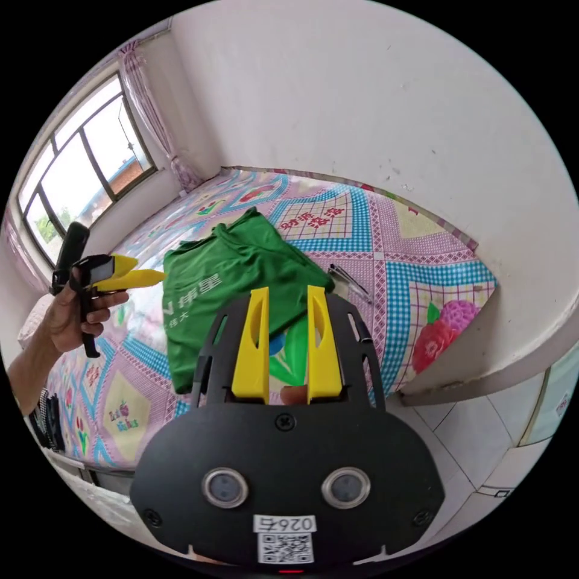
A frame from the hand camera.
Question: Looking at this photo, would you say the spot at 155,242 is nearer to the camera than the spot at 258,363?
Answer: nope

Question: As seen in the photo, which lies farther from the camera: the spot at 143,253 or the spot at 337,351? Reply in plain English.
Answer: The spot at 143,253, I'd say.

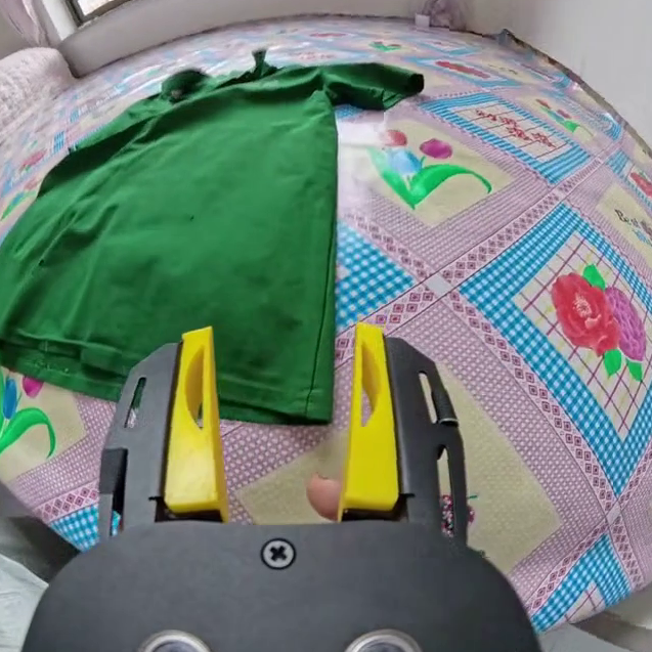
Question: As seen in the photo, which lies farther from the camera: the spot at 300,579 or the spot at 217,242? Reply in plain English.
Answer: The spot at 217,242, I'd say.

